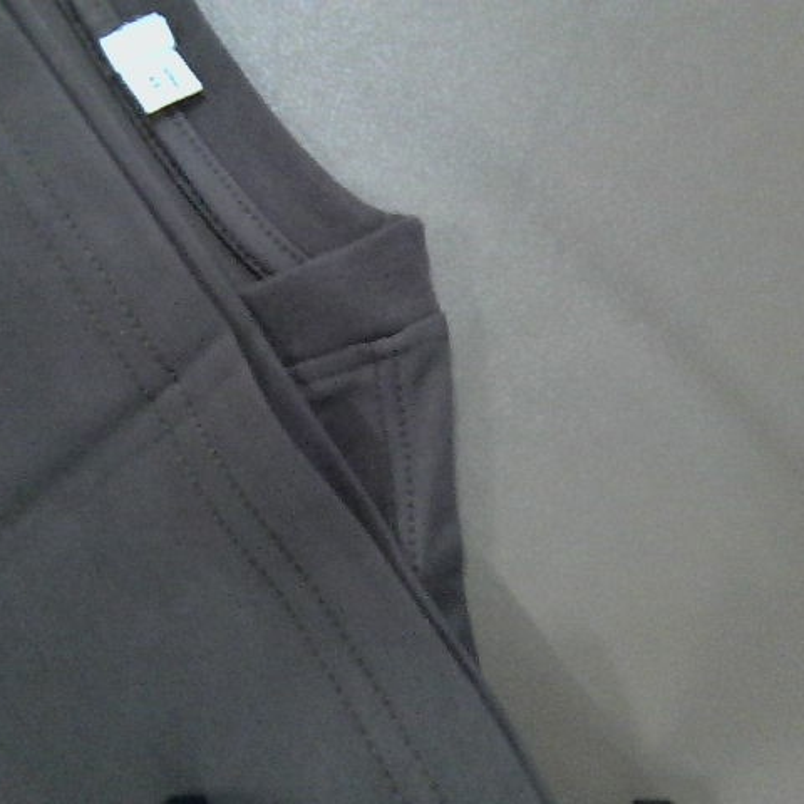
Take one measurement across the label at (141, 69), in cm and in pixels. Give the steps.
Physical size ~ 1.2 cm
Opposite edges: (120, 81), (176, 50)
Size in the image = sqrt((176 - 120)**2 + (81 - 50)**2) = 64 px
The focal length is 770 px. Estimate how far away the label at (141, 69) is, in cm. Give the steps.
Depth = focal length * physical size / size in the image = 770 * 1.2 / 64 = 14.4 cm
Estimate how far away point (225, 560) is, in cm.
14.1
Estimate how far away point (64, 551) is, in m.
0.143
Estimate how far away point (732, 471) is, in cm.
14.3
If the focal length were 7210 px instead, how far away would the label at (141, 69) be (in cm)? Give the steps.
Depth = focal length * physical size / size in the image = 7210 * 1.2 / 64 = 135.2 cm
